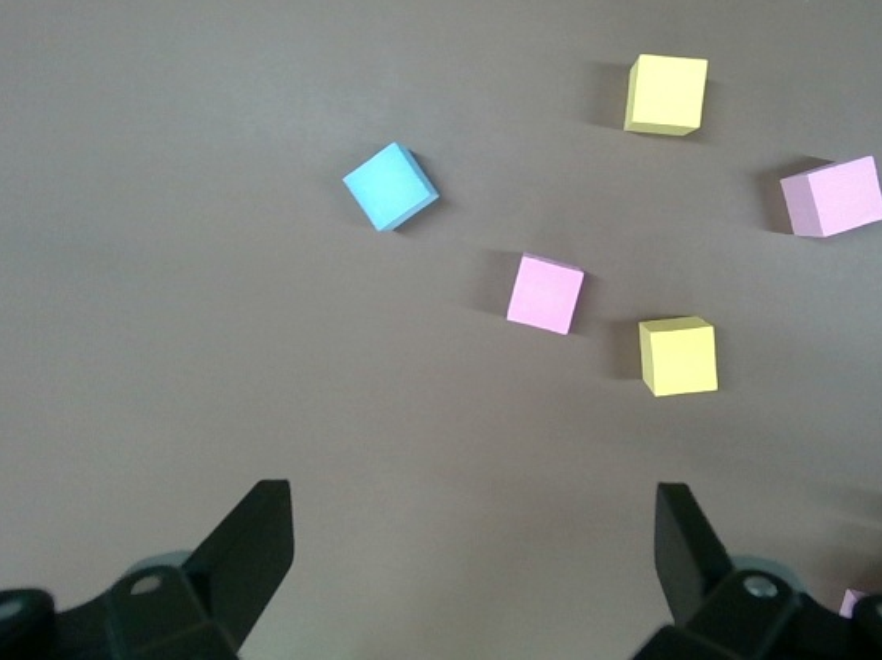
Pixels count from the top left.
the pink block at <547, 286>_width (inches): 2.3
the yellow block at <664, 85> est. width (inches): 2.6
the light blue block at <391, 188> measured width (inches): 2.5
